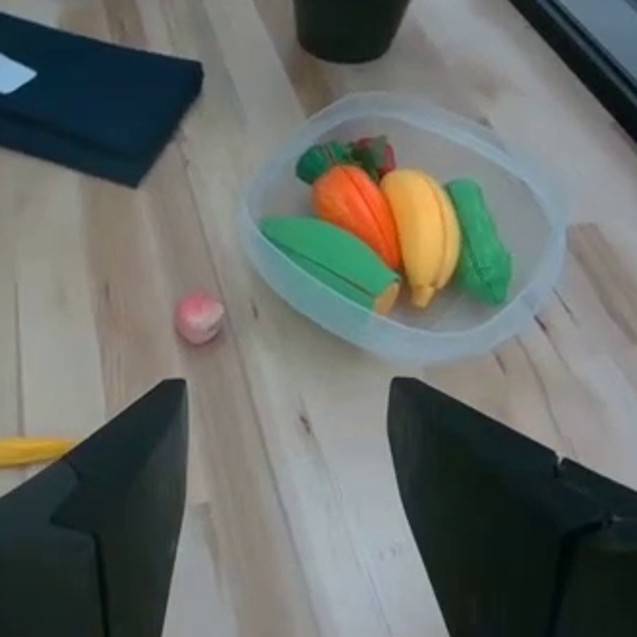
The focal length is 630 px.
Q: How long is it, the green ridged fruit near (320, 248)?
A: About 8.1 centimetres.
Q: Can you tell whether the yellow banana near (419, 202) is broader than 2 centimetres? (yes/no)
A: Yes.
Q: The container near (446, 146) and the green ridged fruit near (320, 248): which of them is farther from the lens?
A: The container.
